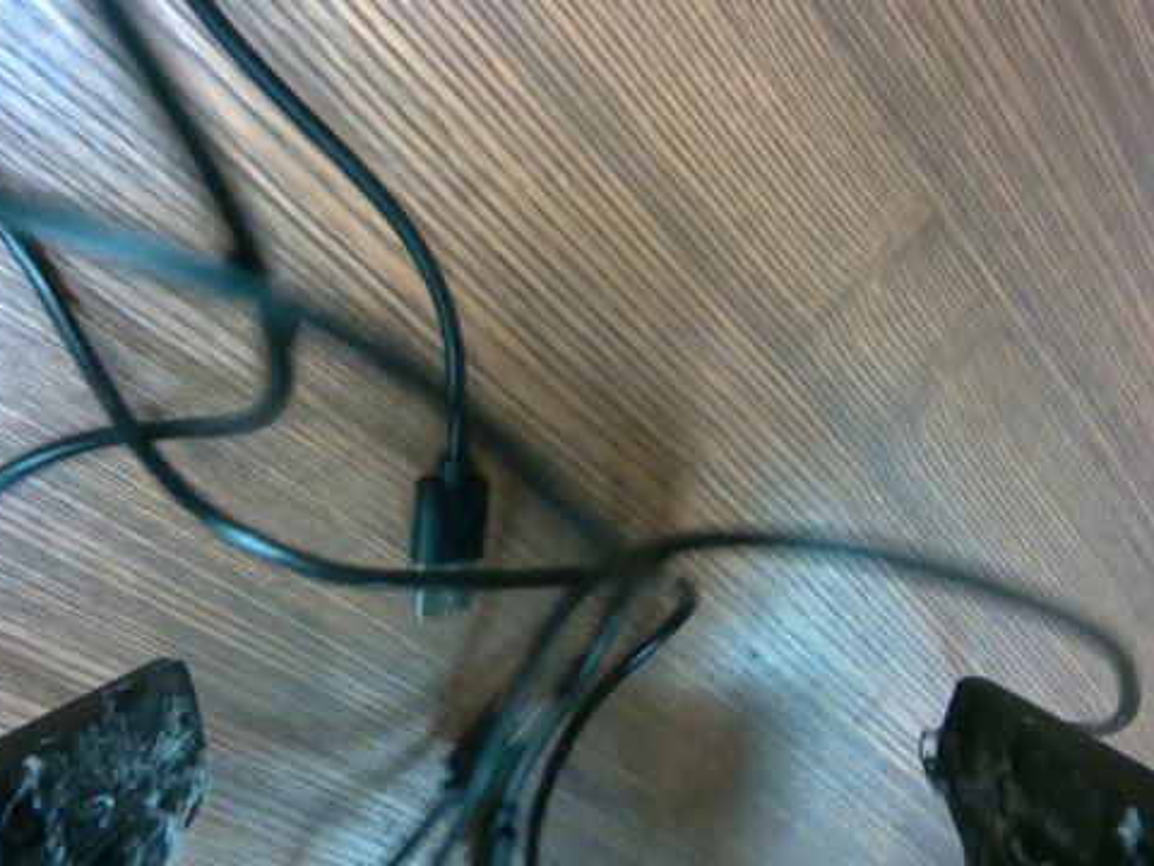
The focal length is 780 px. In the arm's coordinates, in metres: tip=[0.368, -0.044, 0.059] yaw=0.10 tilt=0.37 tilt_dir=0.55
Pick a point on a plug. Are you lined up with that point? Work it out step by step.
Plug: at (453, 489)
Going straight down, the gripper lands at: (460, 503)
Error right in the picture ≈ -0.001 m
Error up in the picture ≈ 0.003 m
Picture right, in the arm's axes = (cos(yaw), sin(yaw)) = (cos(0.10), sin(0.10)) = (0.995, 0.100)
Picture up, in the arm's axes = (-sin(yaw), cos(yaw)) = (-0.100, 0.995)
Move = error right × picture right + error up × picture up = -0.001 × (0.995, 0.100) + 0.003 × (-0.100, 0.995) = (-0.001, 0.003) m
Goal = tip + move = (0.368, -0.044) + (-0.001, 0.003) = (0.367, -0.041) m
Length of the move = √((-0.001)² + 0.003²) = 0.003 m
Lined up (within 0.02 m)? 0.003 < 0.02, so yes
